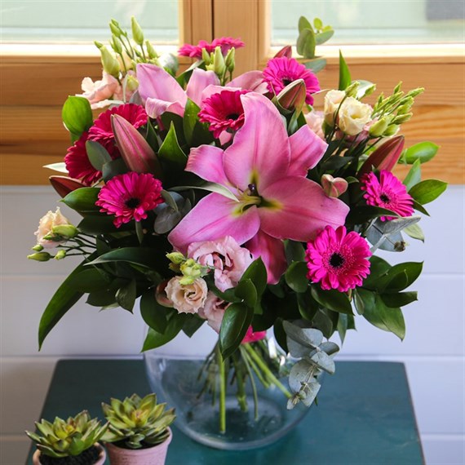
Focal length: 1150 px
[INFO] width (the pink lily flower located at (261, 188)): 0.18 m
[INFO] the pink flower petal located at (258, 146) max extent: 0.10 m
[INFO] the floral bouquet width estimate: 0.46 m
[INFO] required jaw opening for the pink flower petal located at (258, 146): 0.06 m
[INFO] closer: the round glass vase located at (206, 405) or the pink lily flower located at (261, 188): the pink lily flower
